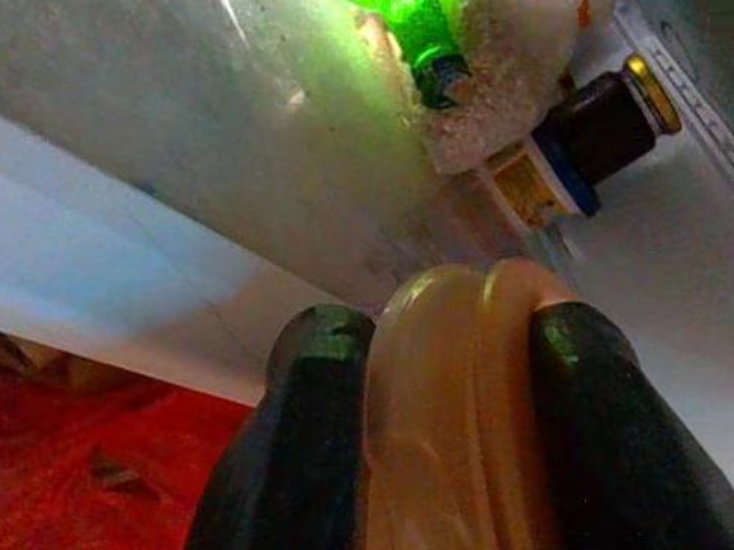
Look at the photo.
How much extra depth does the surface at 38,401 have over the surface at 590,381 (inches)?
Answer: 6.5
How much extra depth does the surface at 477,172 have over the surface at 303,42 (inches)?
Answer: 6.0
Tell me how far into the scene the surface at 207,258 sits, measured from the camera. [inches]
Answer: 4.2
Is the surface at 118,223 more than 3 inches from where the picture was taken?
Answer: yes
